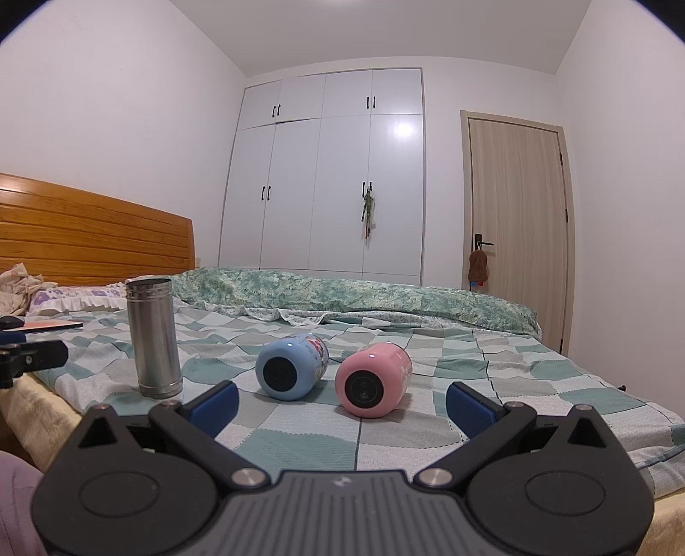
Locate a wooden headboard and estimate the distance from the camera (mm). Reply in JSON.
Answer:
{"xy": [86, 231], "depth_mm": 1270}

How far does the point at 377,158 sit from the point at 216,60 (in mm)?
1810

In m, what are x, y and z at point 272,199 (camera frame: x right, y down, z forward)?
(-0.630, -0.930, 2.575)

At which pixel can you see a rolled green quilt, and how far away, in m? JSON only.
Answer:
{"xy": [364, 295], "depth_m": 1.223}

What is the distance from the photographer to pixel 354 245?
7.962 ft

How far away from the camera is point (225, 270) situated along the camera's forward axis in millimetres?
1542

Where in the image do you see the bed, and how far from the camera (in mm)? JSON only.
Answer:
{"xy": [535, 385], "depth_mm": 447}

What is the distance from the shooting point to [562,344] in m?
2.082

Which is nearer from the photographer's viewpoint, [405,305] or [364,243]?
[405,305]

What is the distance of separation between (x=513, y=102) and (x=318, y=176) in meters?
1.852

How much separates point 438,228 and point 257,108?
2.078 meters

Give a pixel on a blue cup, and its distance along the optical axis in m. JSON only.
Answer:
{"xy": [292, 366], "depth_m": 0.397}

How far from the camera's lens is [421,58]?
2203 millimetres

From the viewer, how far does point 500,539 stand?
1.49 inches

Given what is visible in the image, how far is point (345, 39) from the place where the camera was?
2.084 metres

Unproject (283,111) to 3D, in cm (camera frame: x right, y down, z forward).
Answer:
(-57.9, -182.1, 251.8)

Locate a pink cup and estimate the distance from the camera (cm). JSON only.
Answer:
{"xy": [373, 379], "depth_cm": 35.8}

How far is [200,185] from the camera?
91.96 inches

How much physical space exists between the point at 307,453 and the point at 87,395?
28.4 cm

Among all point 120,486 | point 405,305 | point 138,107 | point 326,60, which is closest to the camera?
point 120,486

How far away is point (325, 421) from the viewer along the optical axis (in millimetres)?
340
